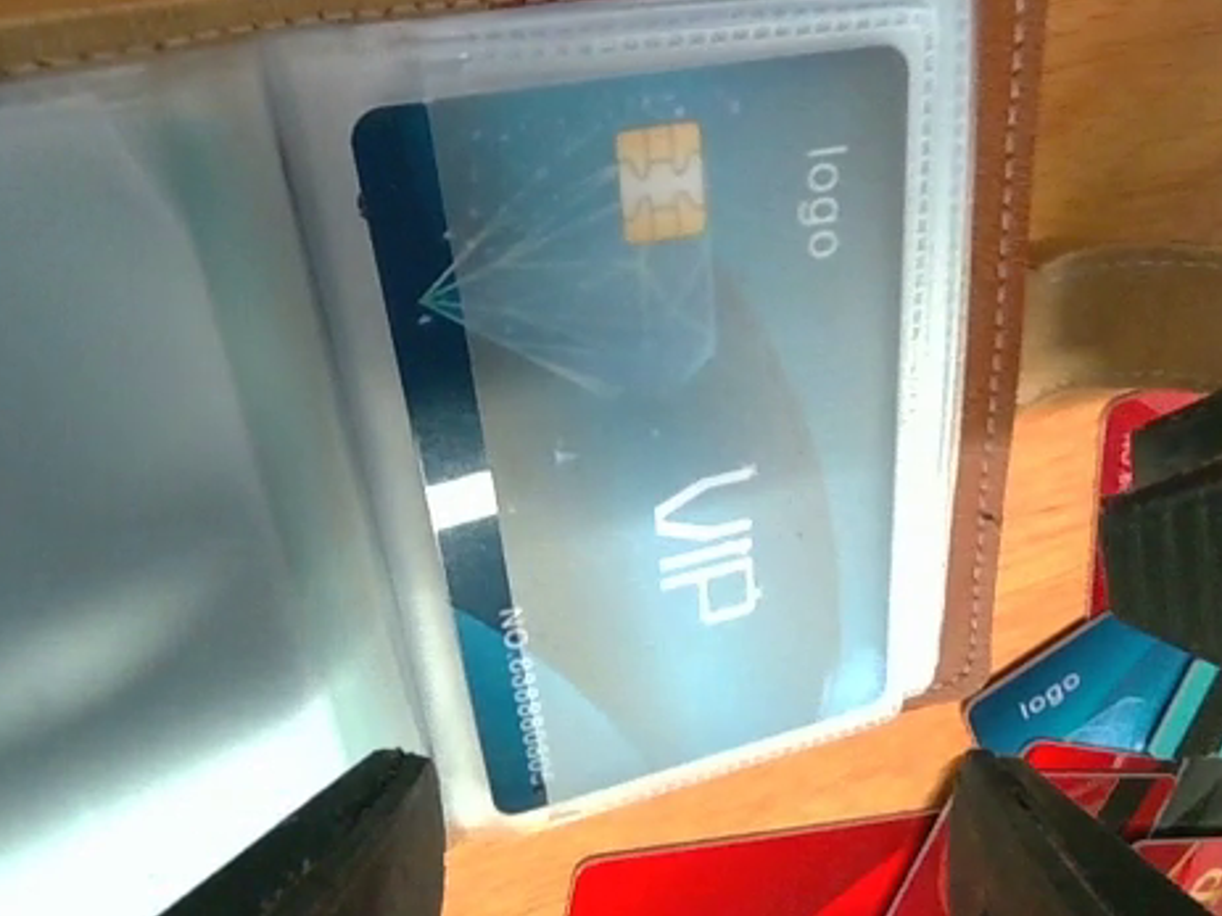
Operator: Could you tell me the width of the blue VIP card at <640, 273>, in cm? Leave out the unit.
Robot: 5.4
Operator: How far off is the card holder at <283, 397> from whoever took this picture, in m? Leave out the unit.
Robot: 0.101
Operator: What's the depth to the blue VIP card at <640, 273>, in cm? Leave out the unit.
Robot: 10.3
